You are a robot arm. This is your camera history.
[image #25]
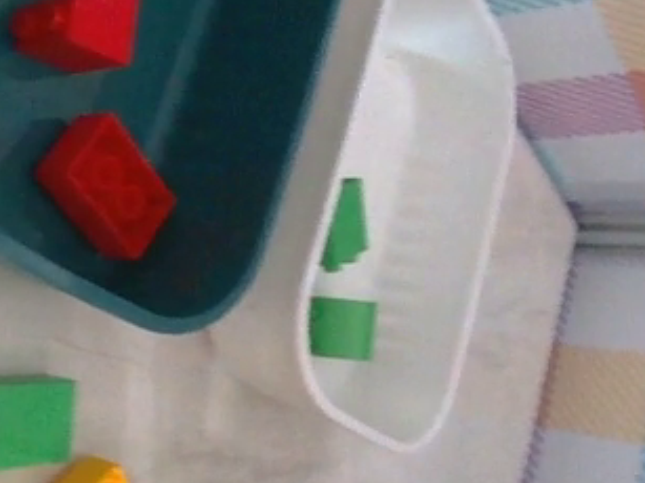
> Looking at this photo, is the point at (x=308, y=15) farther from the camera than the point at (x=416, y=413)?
no
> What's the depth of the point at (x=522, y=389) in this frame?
It's 0.755 m away.
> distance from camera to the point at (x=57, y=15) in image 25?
0.272 m or so.
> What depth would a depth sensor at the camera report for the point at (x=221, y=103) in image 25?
I'd estimate 0.351 m.
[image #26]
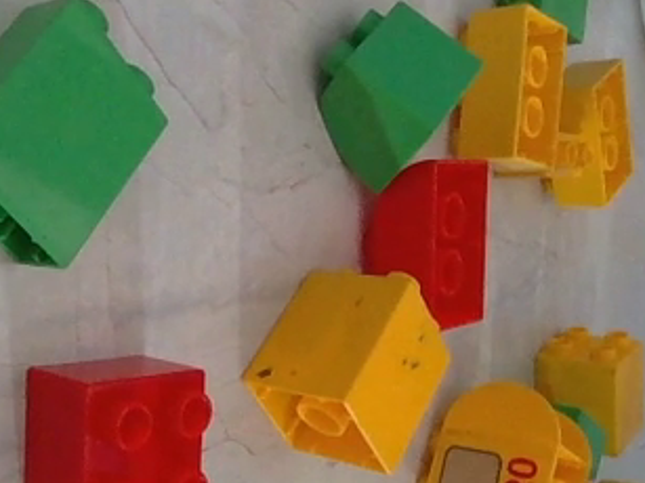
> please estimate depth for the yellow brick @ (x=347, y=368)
Maybe 0.195 m.
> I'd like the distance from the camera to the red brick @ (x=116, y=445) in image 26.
Roughly 0.146 m.
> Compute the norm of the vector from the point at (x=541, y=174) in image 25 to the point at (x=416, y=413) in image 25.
~0.364 m
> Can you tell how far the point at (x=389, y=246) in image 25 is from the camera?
Its depth is about 0.514 m.
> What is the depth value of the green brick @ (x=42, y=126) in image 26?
I'd estimate 0.138 m.
